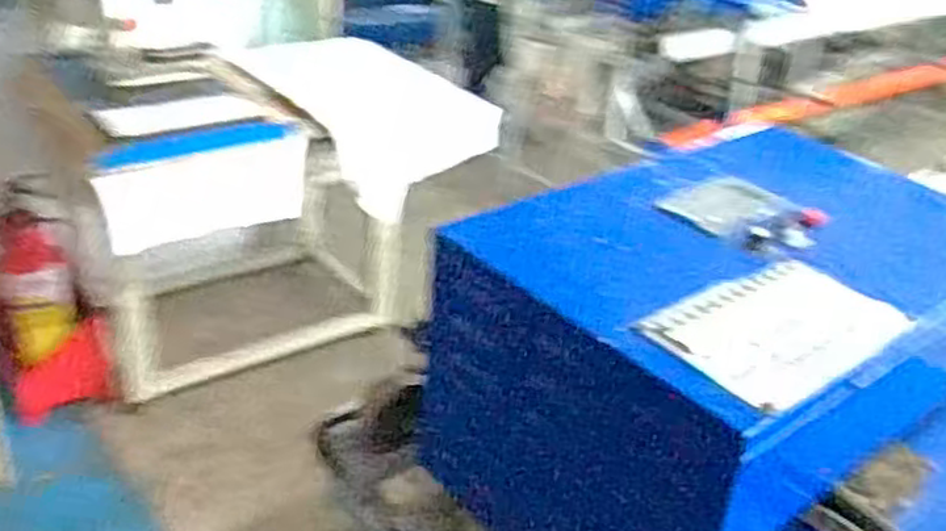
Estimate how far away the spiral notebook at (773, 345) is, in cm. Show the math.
Endpoints: (633, 325), (914, 322)
Real span ~ 25.2 cm
Span in pixels = sqrt((914 - 633)**2 + (325 - 322)**2) = 281 px
Focal length ~ 890 px
Distance from the camera = focal length * real span / span in pixels = 890 * 25.2 / 281 = 79.8 cm
